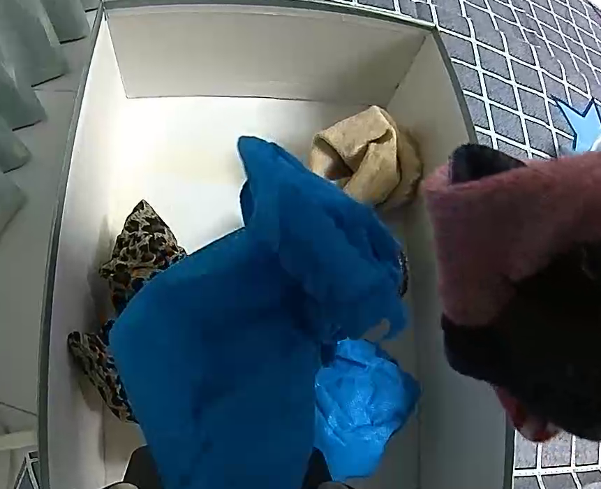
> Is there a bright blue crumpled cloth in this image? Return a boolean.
True
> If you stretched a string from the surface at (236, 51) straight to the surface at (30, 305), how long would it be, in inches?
29.0 in
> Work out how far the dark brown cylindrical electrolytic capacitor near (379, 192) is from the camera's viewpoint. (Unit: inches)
This photo doesn't show any dark brown cylindrical electrolytic capacitor.
